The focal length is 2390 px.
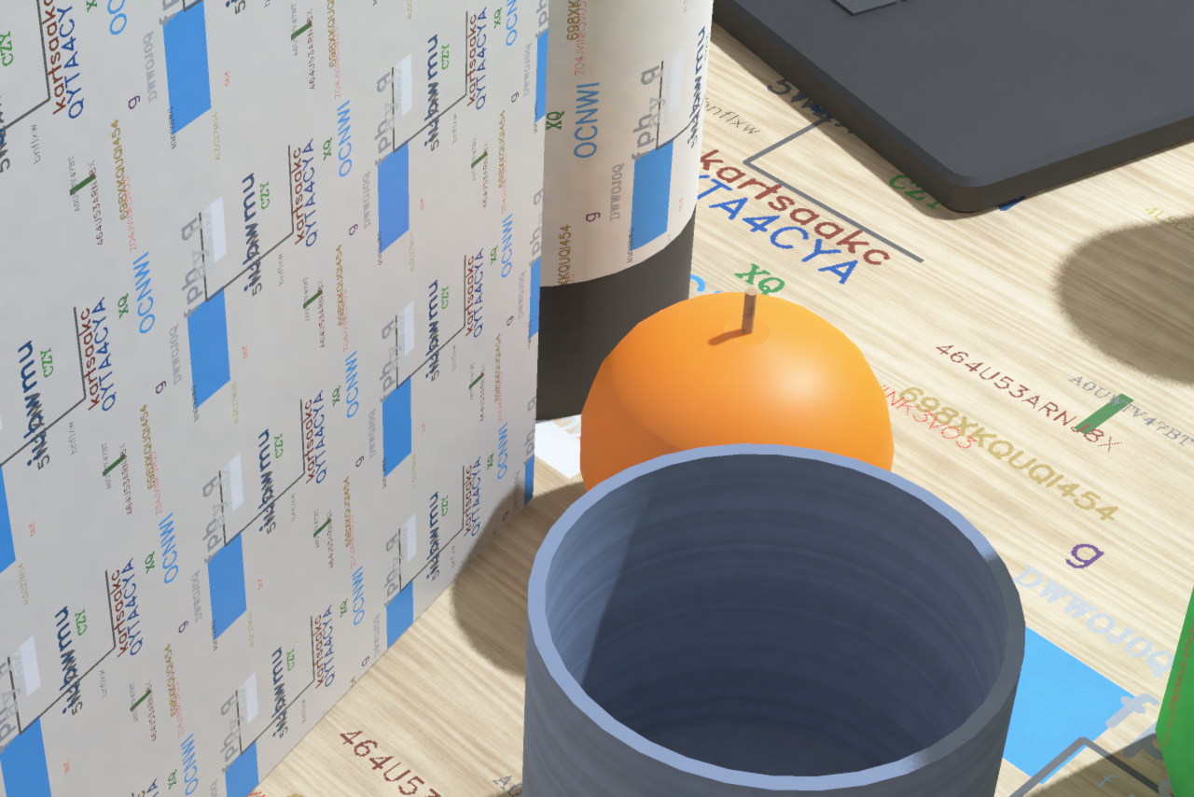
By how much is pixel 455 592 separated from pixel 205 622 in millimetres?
98

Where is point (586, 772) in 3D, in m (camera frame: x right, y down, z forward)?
(-0.002, 0.063, 0.403)

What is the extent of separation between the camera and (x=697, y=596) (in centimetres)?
47.1

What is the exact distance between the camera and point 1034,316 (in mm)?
617

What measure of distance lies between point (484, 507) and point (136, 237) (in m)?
0.169

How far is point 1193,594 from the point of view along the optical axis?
0.477 meters

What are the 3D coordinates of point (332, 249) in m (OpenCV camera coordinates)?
(-0.048, -0.027, 0.432)

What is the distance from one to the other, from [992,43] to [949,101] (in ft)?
0.122

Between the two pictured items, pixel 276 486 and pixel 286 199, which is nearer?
pixel 286 199

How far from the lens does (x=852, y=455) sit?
497mm

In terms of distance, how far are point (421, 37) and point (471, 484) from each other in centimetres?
12.2

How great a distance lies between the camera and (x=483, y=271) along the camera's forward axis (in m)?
0.489

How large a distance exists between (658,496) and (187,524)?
3.47 inches

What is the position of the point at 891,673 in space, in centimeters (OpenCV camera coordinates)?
(5.8, 5.4, 46.9)

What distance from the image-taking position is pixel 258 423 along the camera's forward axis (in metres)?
0.431

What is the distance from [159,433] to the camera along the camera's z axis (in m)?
0.403

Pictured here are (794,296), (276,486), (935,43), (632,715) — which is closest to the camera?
(276,486)

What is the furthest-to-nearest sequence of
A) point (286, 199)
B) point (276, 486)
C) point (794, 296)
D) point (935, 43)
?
point (935, 43) → point (794, 296) → point (276, 486) → point (286, 199)

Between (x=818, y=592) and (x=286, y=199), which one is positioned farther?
(x=818, y=592)

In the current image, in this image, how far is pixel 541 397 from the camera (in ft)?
1.876

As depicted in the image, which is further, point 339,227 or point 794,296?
point 794,296

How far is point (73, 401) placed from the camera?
1.237 ft

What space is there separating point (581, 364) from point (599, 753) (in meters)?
0.185
